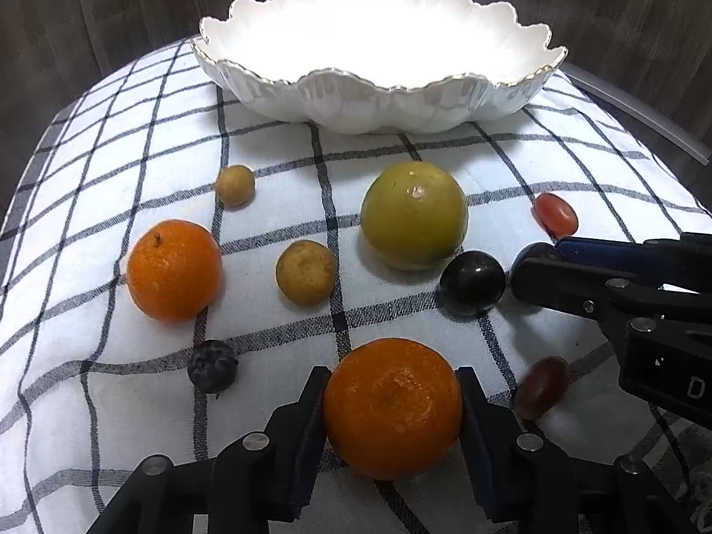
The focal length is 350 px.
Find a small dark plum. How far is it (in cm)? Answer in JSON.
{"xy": [474, 280], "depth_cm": 14.0}
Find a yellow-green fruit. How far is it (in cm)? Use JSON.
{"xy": [413, 210], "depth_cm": 13.6}
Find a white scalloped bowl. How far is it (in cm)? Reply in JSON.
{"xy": [349, 54], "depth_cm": 28.5}
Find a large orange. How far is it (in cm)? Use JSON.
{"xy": [391, 399], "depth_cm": 9.3}
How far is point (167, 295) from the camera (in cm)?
12.1
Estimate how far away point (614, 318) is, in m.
0.088
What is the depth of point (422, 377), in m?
0.098
